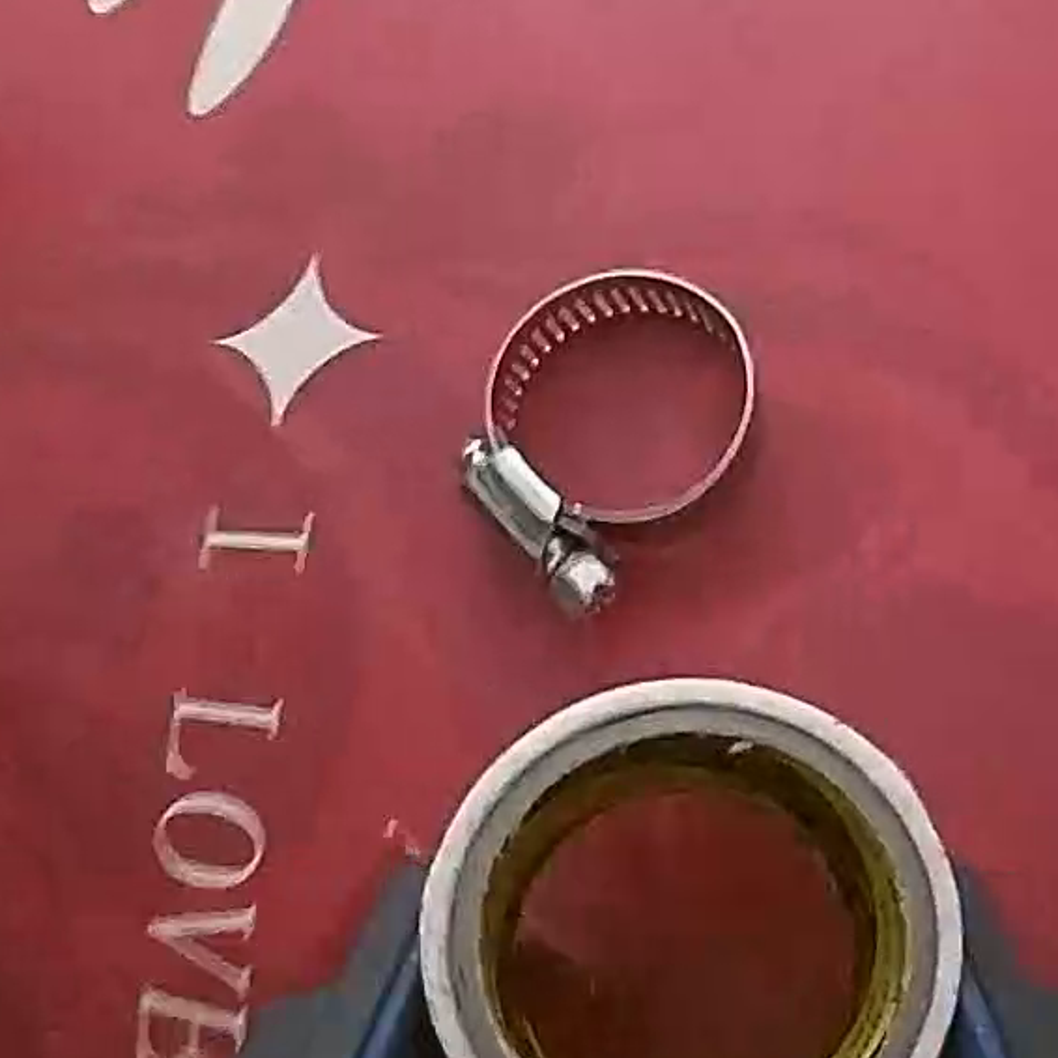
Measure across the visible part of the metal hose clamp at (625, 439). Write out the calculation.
Physical size ≈ 3.3 cm
Endpoints: (510, 334), (694, 503)
Apparent size = √((694 - 510)² + (503 - 334)²) = 250 px
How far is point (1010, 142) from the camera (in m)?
0.151
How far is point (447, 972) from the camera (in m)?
0.092
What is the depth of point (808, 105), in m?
0.157
